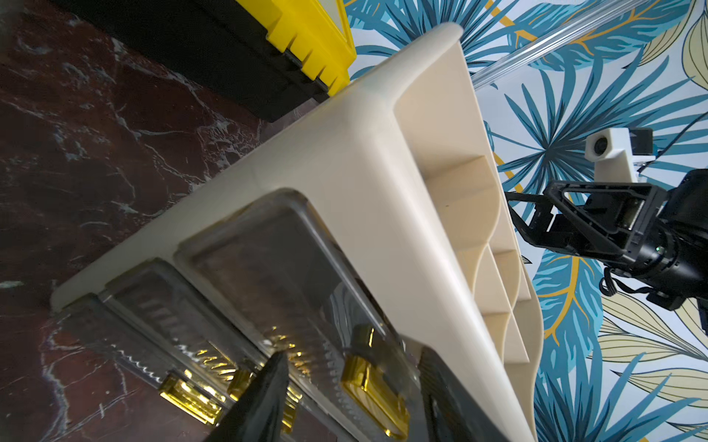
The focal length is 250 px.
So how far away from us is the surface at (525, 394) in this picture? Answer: 15.7 cm
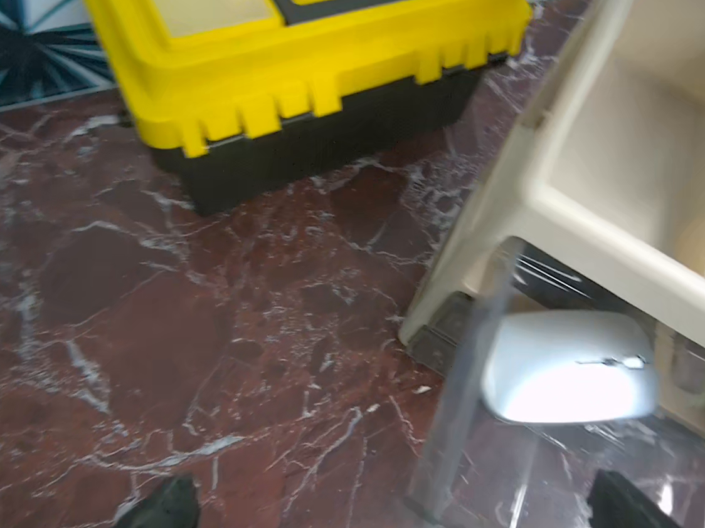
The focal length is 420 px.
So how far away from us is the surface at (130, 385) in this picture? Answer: 36.7 cm
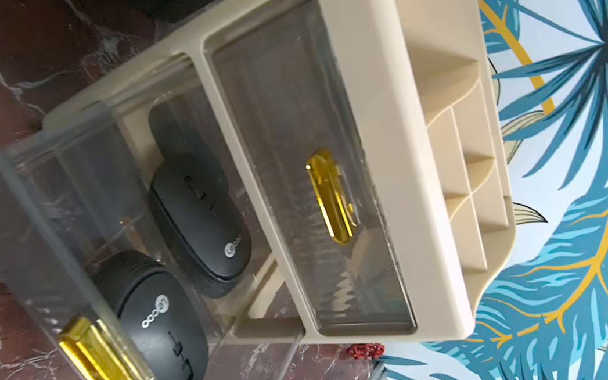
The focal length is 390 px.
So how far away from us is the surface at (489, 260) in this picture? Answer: 30.5 cm
